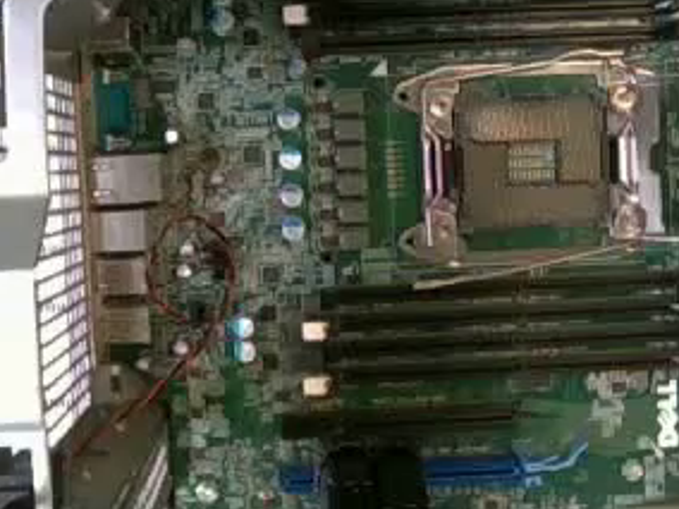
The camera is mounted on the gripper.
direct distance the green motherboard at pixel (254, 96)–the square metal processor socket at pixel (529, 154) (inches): 4.2
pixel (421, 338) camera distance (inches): 14.2
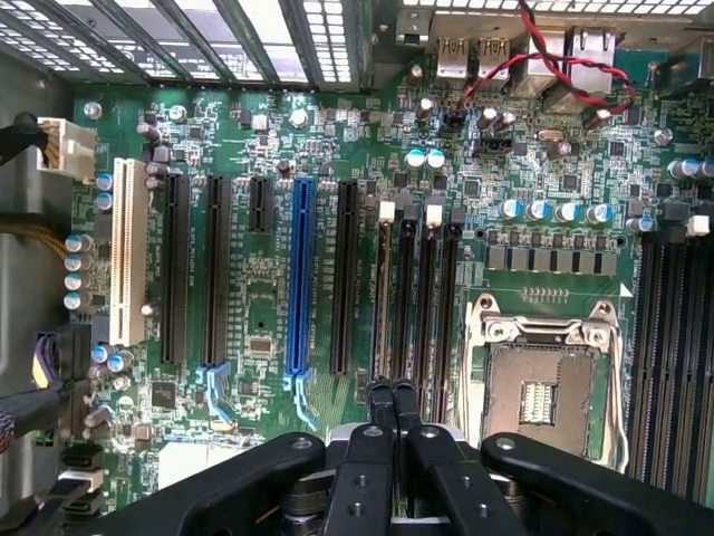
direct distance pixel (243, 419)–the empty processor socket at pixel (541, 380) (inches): 5.7
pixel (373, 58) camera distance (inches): 7.5
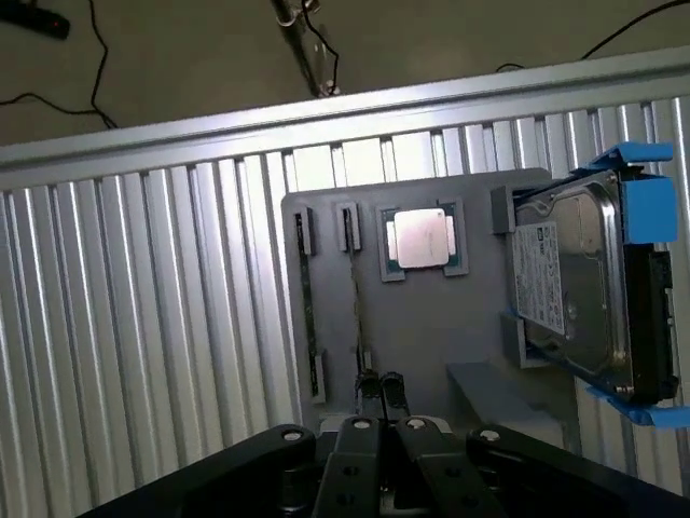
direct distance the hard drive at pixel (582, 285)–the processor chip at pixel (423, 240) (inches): 5.0
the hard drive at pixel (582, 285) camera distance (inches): 7.8
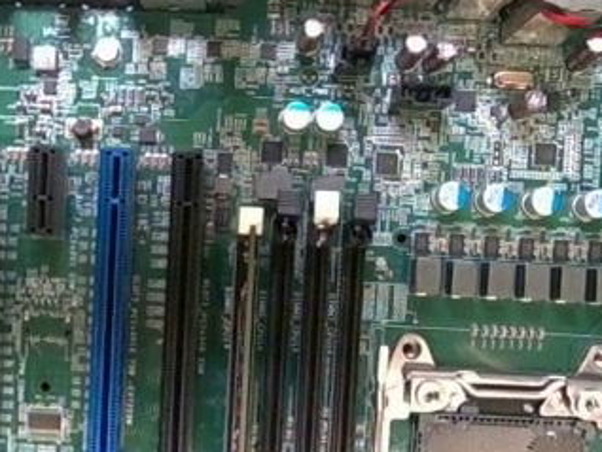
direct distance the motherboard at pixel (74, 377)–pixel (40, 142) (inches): 2.8
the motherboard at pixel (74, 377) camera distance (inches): 8.3
